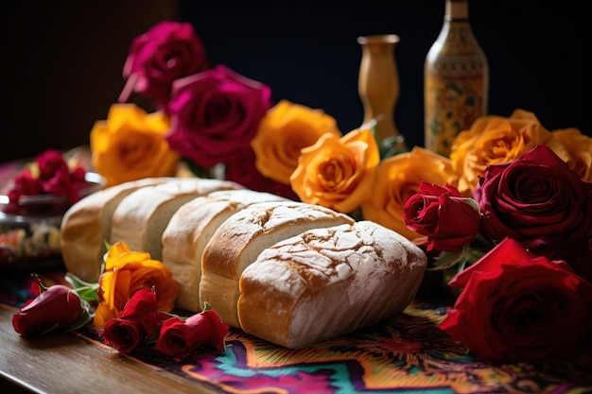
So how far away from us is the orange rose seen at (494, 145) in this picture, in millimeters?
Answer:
948mm
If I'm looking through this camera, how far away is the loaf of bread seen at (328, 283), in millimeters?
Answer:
851mm
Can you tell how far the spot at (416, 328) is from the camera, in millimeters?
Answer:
895mm
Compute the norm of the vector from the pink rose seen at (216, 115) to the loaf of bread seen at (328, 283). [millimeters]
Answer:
311mm
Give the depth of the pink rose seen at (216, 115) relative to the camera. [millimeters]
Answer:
1115mm
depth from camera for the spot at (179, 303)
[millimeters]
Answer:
953mm
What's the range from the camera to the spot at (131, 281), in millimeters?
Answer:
917mm
